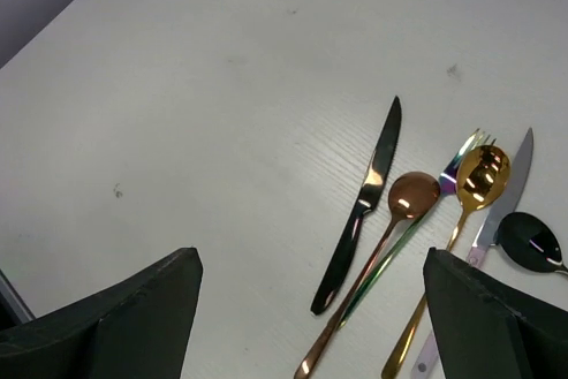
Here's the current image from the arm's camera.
Operator: Please indicate whether the robot's gripper is to the left or right of the gold spoon near 482,174 in the image.
Robot: left
Operator: Are the jaws located right of the black knife near 365,203 in this frame? Reply YES or NO.
Robot: NO
Operator: in the image, relative to the iridescent fork near 463,151, is the black knife near 365,203 left or right?
Robot: left
Operator: The black knife near 365,203 stays put; if you carried the black spoon near 529,241 there, would you move it right or left across the image?
Robot: left
Operator: In the camera image, which side of the hand is the copper spoon near 413,195 on: right or left?
Robot: right
Operator: Would advancing the gripper 9.4 centimetres along its pointing direction carry the fingertips beyond the point level with the iridescent fork near 463,151? Reply YES or NO.
Robot: NO
